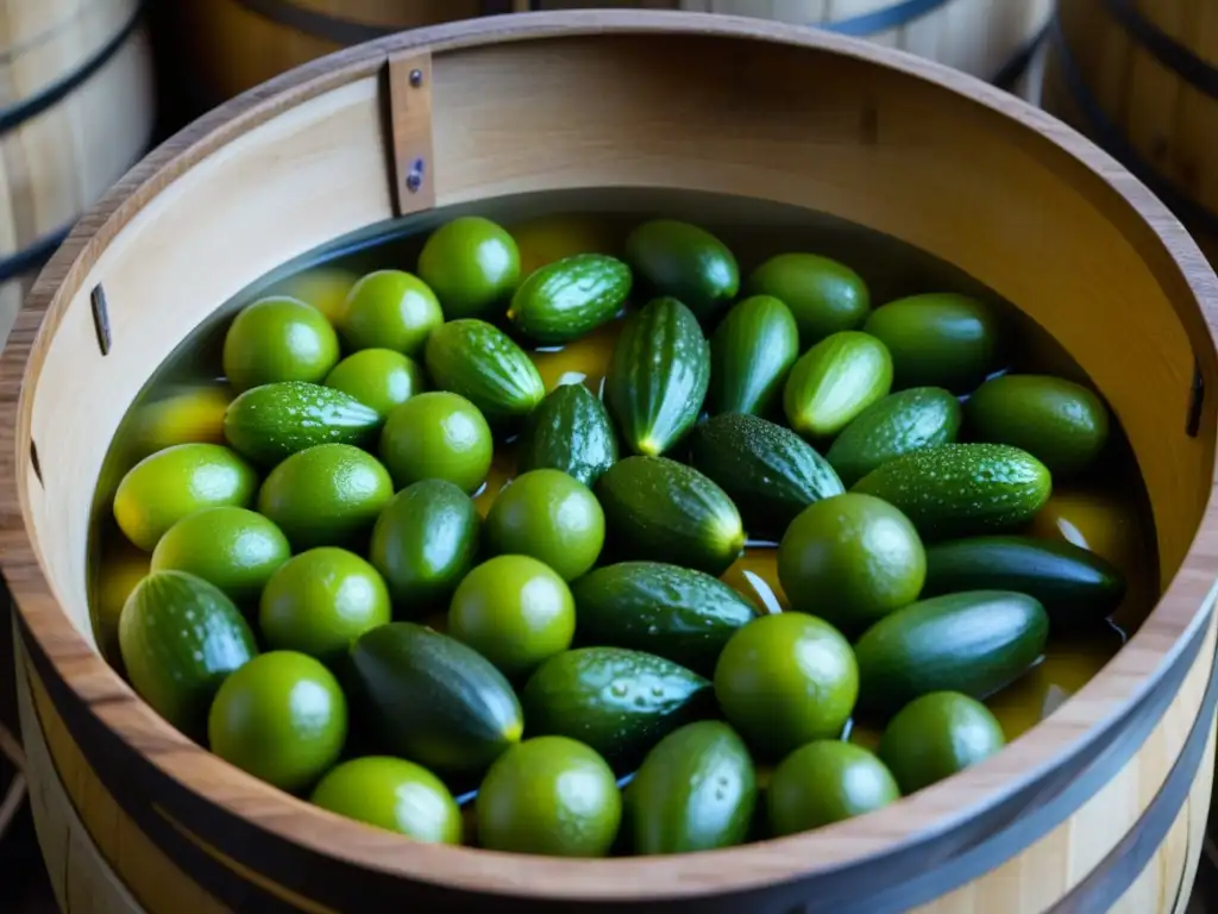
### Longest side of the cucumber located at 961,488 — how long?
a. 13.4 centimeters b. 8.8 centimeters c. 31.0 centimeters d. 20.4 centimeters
b

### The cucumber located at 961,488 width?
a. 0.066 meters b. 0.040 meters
b

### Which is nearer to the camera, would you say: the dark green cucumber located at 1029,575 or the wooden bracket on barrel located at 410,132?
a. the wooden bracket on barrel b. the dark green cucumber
b

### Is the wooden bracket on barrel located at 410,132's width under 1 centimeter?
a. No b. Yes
a

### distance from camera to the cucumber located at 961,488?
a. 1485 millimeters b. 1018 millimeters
b

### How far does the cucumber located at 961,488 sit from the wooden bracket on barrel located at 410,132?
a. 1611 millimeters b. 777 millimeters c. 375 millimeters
c

